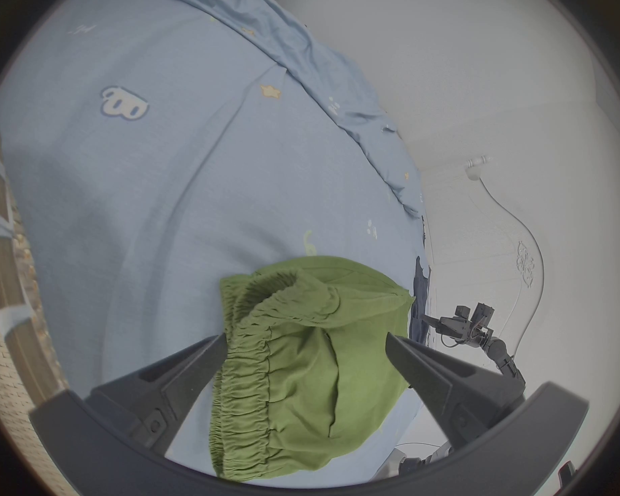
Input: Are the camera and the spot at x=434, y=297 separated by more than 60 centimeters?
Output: Yes.
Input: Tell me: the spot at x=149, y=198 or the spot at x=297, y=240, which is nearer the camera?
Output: spot at x=149, y=198
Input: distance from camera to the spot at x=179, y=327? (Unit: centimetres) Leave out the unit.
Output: 9.3
